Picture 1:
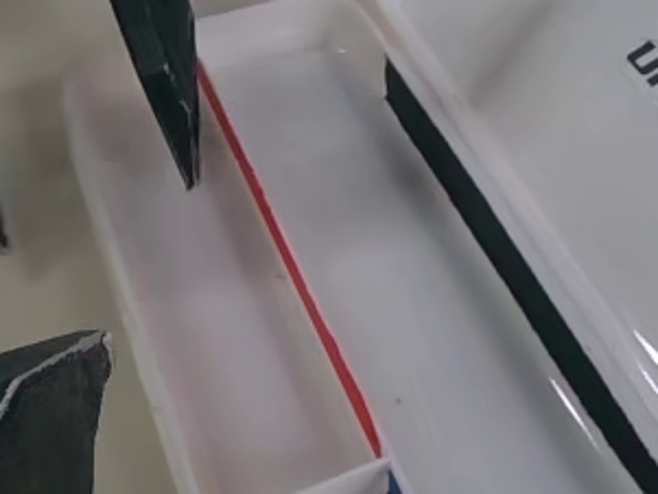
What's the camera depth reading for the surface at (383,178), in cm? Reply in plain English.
About 22.0 cm.
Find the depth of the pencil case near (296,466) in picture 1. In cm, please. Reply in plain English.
18.2 cm.
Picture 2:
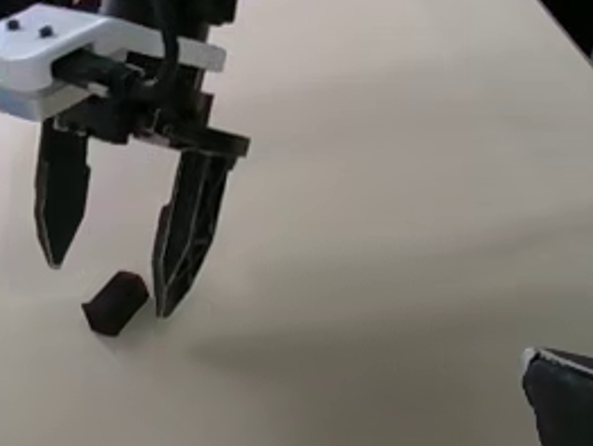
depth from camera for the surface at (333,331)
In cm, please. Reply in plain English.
It's 38.2 cm away.
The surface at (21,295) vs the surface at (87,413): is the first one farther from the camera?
Yes
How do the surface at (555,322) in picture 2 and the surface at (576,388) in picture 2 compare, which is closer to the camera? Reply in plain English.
The surface at (576,388) in picture 2 is the nearer one.
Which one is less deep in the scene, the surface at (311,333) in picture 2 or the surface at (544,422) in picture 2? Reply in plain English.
The surface at (544,422) in picture 2 is nearer.
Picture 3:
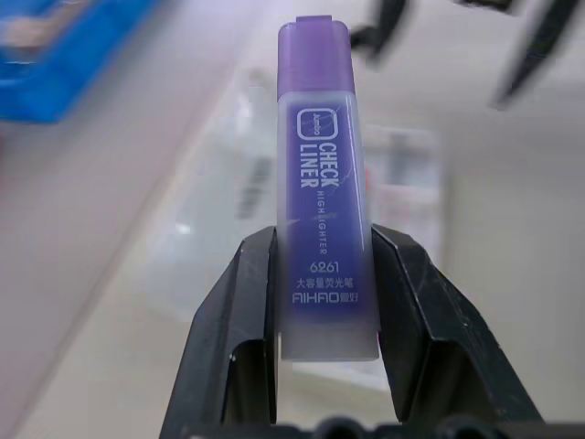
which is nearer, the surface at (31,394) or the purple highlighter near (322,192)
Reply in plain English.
Pretty sure it's the purple highlighter near (322,192).
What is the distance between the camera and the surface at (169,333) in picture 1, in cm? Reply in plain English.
It's 20.0 cm away.
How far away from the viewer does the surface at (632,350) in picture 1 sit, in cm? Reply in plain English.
Approximately 18.0 cm.
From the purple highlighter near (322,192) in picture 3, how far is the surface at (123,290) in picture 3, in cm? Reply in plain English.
Estimated: 23.0 cm.
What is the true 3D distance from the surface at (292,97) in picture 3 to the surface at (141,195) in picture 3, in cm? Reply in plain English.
25.3 cm
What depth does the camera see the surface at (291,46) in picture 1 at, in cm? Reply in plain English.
The depth is 24.7 cm.
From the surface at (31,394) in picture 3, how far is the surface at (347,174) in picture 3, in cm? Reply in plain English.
Straight line: 26.9 cm.
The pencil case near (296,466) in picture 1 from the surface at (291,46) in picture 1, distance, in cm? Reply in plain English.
Roughly 12.2 cm in a straight line.
